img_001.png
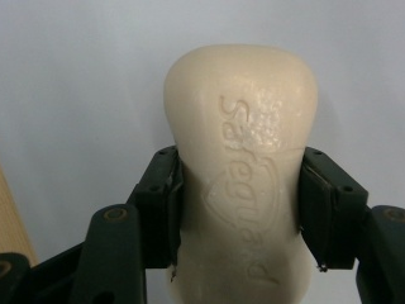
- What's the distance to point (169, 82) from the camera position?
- 8.5cm
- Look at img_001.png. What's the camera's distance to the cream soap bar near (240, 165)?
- 7.9cm
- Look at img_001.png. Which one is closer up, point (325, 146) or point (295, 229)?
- point (295, 229)
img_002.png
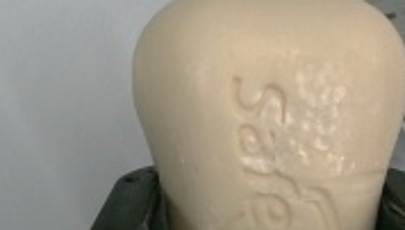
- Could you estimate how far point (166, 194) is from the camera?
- 8.6cm
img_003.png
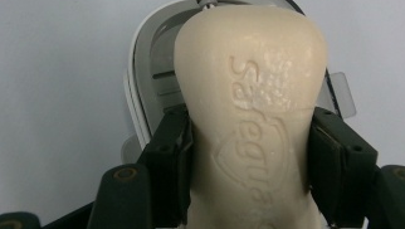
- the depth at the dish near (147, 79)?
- 11.3cm
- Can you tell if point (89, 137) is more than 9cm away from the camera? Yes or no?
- yes
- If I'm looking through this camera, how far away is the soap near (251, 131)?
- 7.9cm
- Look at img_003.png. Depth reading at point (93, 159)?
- 16.3cm
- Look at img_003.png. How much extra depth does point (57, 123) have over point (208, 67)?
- 8.4cm
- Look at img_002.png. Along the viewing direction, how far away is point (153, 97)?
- 8.4cm
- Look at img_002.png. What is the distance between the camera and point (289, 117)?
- 7.9cm
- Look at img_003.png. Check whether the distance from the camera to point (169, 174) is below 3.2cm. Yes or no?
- no
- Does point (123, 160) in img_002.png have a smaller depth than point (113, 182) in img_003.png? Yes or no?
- no
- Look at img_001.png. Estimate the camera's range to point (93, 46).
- 13.6cm
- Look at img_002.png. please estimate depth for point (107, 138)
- 21.0cm
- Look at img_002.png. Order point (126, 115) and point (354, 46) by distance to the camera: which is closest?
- point (354, 46)
